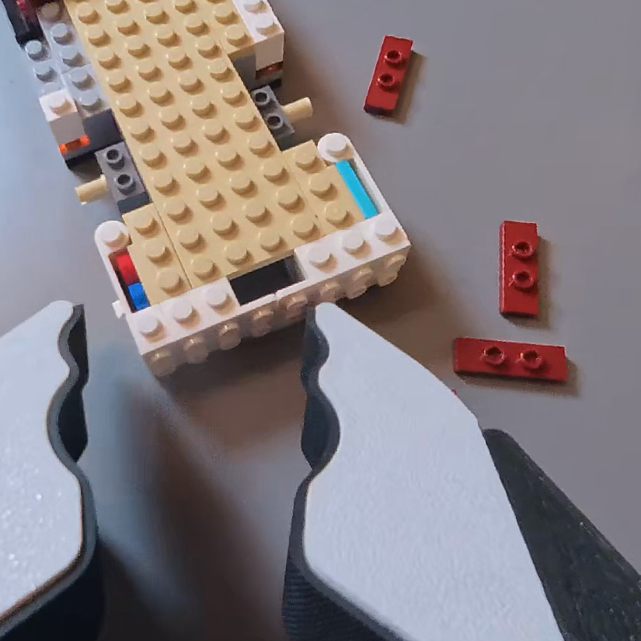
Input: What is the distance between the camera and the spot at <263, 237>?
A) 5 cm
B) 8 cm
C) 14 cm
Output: C) 14 cm
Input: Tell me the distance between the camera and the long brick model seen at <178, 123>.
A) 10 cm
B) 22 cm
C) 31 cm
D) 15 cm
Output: D) 15 cm
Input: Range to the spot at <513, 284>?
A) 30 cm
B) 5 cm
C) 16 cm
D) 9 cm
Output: C) 16 cm
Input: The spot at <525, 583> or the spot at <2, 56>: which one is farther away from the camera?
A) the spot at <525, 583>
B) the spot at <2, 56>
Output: B) the spot at <2, 56>
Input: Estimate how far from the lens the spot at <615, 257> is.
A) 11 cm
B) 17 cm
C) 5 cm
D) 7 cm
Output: B) 17 cm
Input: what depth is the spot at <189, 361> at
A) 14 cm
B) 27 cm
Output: A) 14 cm
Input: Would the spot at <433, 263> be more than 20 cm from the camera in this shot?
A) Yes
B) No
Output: B) No
